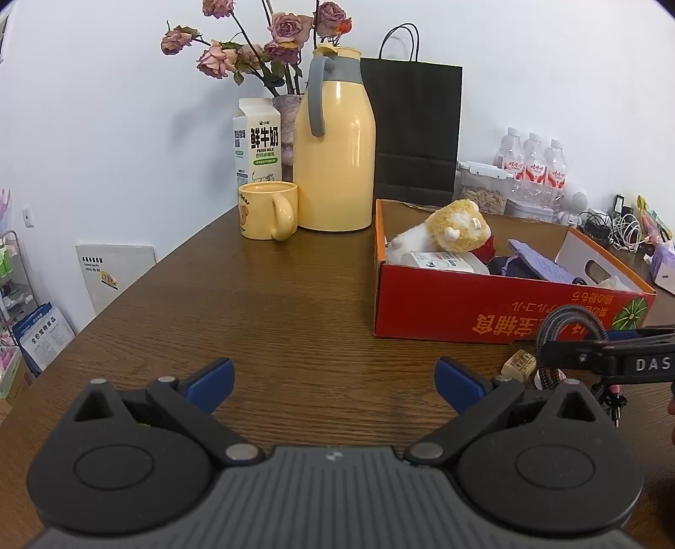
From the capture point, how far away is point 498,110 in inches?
23.40

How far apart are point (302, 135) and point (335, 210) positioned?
0.132 m

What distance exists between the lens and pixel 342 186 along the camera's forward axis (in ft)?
1.587

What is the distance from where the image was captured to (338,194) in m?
0.488

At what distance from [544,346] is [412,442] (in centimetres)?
11.6

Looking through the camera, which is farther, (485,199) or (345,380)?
(485,199)

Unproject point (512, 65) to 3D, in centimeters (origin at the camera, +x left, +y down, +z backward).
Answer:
(-42.4, -51.8, -53.3)

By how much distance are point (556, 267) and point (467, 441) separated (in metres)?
0.368

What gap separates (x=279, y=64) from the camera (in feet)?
1.673

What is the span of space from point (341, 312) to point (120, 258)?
947 millimetres

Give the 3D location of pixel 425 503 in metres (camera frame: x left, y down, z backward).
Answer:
(-0.016, 0.039, -0.044)

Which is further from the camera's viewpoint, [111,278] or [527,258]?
[111,278]

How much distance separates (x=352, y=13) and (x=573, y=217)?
2.428 ft

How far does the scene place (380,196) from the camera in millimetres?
623

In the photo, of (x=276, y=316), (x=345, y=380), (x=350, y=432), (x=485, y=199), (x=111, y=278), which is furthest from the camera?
(x=111, y=278)

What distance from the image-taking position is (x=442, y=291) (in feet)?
0.786

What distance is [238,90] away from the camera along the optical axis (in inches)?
25.31

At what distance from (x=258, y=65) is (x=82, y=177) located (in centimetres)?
75.9

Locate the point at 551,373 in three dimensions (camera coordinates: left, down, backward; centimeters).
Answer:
(-15.2, 6.5, -17.8)

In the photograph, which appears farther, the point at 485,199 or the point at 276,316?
the point at 485,199

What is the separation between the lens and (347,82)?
0.427m

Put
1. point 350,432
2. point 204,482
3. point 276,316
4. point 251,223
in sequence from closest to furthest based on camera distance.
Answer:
point 204,482 < point 350,432 < point 276,316 < point 251,223

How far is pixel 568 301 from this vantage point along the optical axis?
22.8 cm
